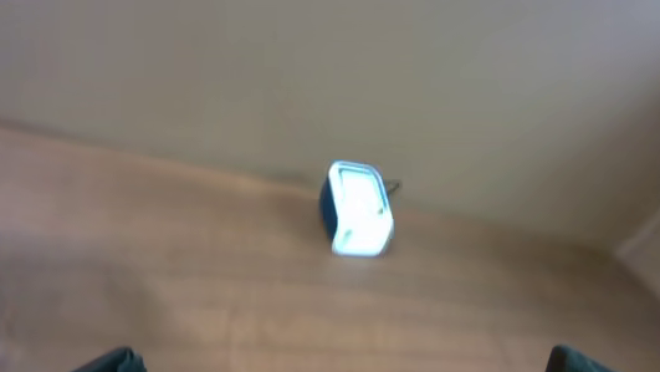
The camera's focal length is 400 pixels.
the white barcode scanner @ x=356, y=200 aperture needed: 10.5 centimeters
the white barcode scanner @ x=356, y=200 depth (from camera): 58.9 centimeters
